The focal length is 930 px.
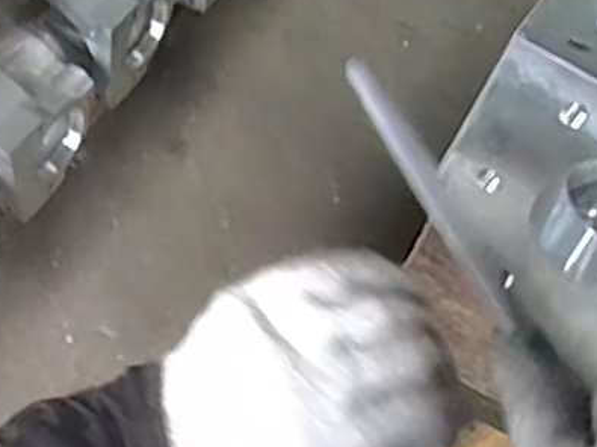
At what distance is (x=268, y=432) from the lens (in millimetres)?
356

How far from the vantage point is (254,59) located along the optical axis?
4.094 ft

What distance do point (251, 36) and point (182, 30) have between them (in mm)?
96

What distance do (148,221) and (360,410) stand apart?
2.508ft

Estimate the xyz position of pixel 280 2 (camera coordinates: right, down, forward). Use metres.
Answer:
(-0.027, -0.314, 1.318)

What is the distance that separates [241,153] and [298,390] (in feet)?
2.733

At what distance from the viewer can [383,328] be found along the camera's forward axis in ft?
1.209

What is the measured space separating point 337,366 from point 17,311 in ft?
2.541

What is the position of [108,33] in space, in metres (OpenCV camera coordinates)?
(-0.184, -0.185, 0.878)

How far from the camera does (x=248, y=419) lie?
1.191 feet

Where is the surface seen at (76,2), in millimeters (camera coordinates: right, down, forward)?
(-218, -219, 887)

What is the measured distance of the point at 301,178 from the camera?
3.814 ft

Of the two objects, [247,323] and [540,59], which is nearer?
[247,323]

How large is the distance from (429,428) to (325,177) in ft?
2.658

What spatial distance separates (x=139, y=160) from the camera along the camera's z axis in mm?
1121

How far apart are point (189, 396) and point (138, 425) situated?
25 mm

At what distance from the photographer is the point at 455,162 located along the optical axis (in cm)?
46.3

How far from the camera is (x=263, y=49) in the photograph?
49.62 inches

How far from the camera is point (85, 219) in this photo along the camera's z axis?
3.517 feet
